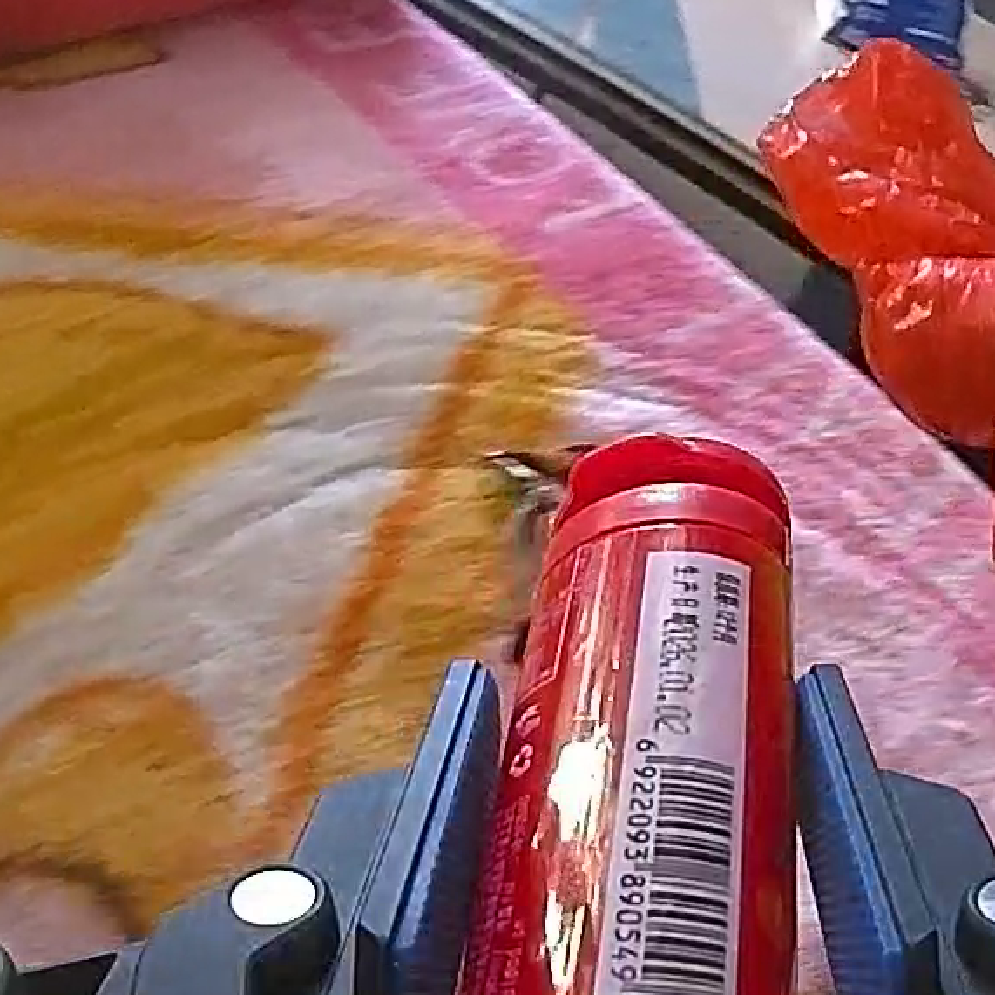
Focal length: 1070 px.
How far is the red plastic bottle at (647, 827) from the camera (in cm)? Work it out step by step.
Actual size: about 3.0 cm
Edges: (492, 826), (796, 828)
Size in the image = sqrt((796 - 492)^2 + (828 - 826)^2) = 304 px
Distance = focal length * actual size / size in the image = 1070 * 3.0 / 304 = 10.6 cm
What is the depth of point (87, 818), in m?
0.18
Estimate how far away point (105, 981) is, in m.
0.07
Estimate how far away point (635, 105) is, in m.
0.82
